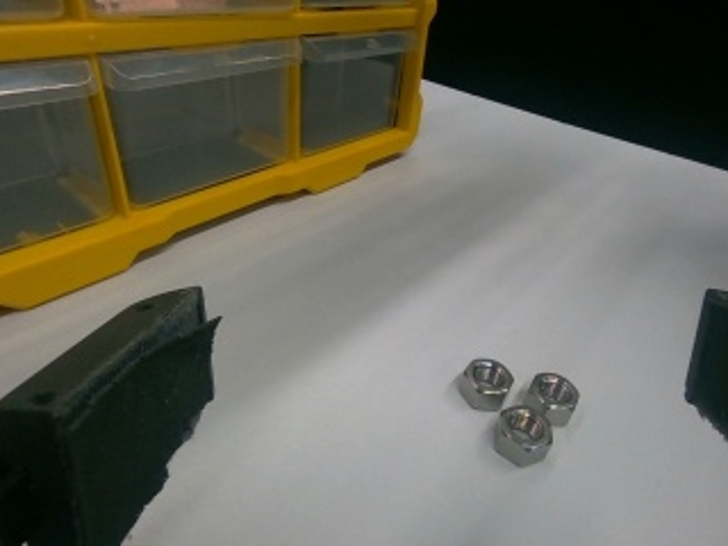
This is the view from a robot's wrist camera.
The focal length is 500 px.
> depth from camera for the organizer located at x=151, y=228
10.9 in
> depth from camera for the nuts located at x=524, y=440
7.5 in
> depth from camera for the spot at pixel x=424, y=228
13.5 in
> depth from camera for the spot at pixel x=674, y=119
40.2 in
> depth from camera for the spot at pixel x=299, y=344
9.5 in
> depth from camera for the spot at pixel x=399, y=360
9.4 in
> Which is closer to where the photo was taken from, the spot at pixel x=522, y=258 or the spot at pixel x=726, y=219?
the spot at pixel x=522, y=258
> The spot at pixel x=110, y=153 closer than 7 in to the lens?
no
